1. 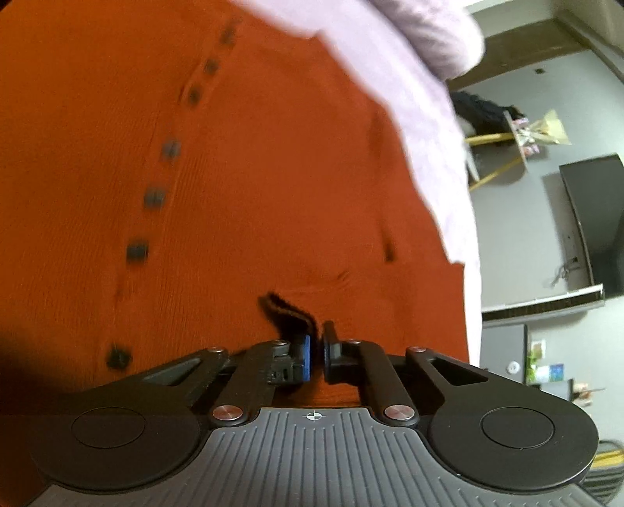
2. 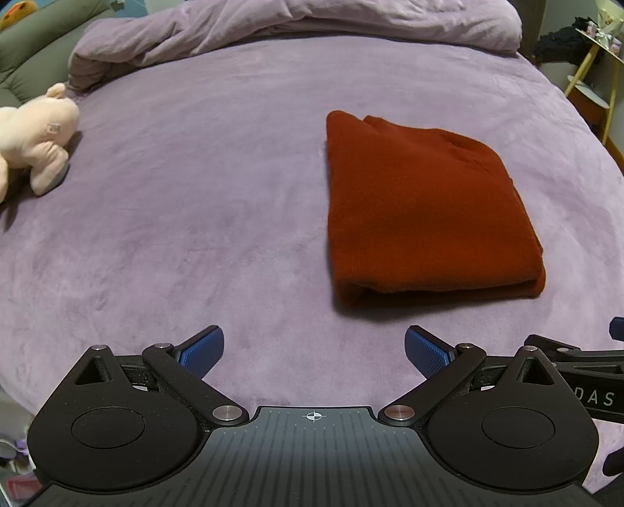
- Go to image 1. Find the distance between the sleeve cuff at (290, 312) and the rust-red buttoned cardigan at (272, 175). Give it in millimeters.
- 75 millimetres.
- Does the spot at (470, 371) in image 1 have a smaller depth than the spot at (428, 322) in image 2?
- Yes.
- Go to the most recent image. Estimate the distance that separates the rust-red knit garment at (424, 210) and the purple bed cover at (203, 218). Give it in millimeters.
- 242 millimetres.
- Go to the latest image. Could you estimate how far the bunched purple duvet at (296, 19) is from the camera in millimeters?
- 630 millimetres.
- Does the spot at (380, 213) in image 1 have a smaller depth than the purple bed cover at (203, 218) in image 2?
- Yes.
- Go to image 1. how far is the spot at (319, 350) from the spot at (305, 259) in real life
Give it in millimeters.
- 54 millimetres.
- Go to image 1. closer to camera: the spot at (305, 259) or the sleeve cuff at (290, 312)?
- The sleeve cuff at (290, 312).
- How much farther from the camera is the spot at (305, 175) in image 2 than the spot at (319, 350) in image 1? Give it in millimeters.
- 213 millimetres.
